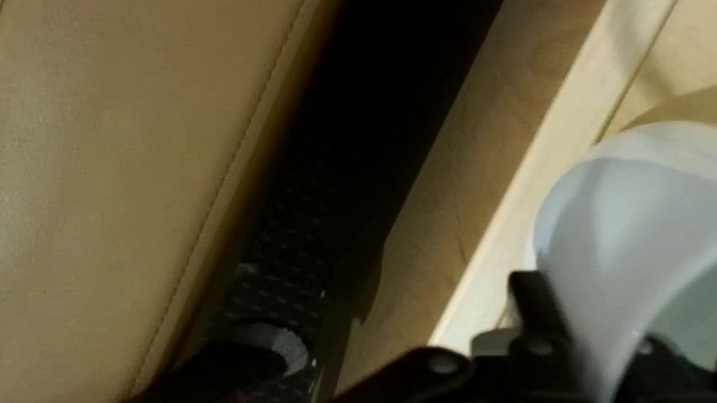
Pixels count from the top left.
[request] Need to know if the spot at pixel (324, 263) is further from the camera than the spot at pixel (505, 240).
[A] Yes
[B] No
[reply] A
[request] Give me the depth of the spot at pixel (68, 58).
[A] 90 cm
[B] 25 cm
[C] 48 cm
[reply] B
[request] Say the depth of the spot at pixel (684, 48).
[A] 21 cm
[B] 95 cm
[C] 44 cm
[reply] A
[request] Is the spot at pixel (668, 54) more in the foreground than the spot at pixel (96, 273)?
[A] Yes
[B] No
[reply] A
